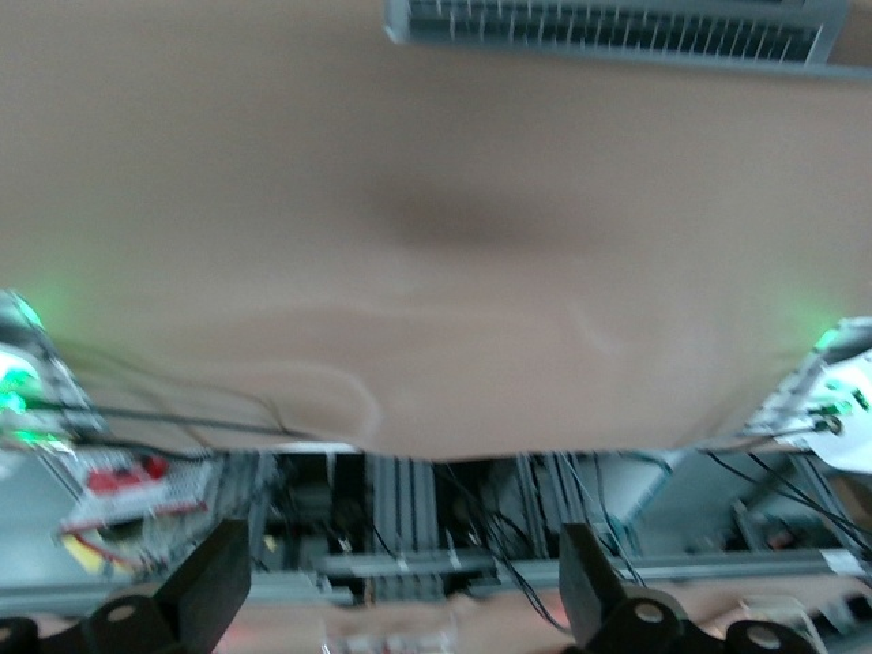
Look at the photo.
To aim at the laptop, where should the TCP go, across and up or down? Right: 122 mm; up: 242 mm
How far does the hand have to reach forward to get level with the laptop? Roughly 195 mm
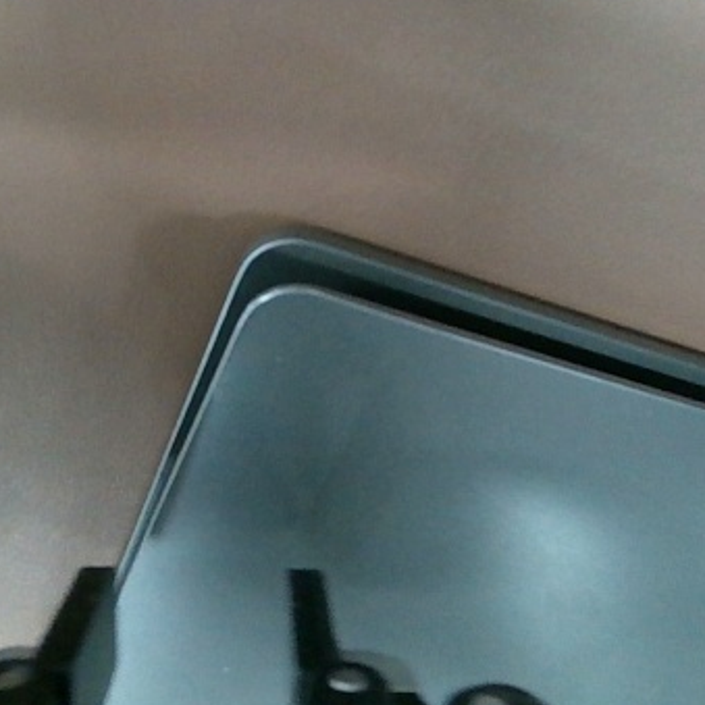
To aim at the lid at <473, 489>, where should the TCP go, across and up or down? Right: 60 mm; up: 21 mm
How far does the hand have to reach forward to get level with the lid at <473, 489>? Roughly 17 mm
